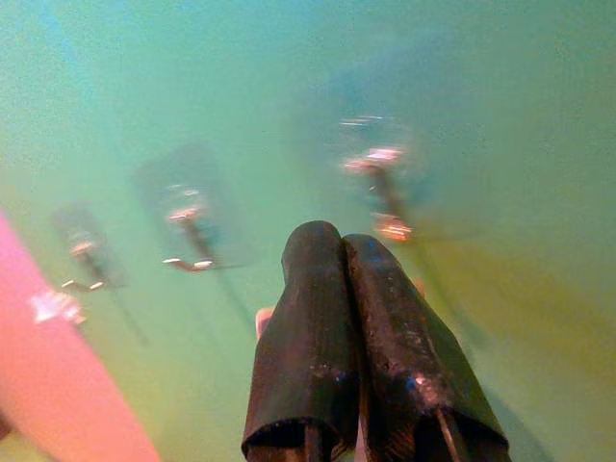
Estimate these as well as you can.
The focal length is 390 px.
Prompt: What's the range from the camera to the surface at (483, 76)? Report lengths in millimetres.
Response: I'd estimate 108 millimetres.

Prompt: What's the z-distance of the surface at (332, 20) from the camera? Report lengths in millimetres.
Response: Estimated at 122 millimetres.

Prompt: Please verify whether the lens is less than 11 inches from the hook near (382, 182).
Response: Yes

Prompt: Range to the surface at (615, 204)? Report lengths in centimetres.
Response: 10.7 centimetres from the camera.

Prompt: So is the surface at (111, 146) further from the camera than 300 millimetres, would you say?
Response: No

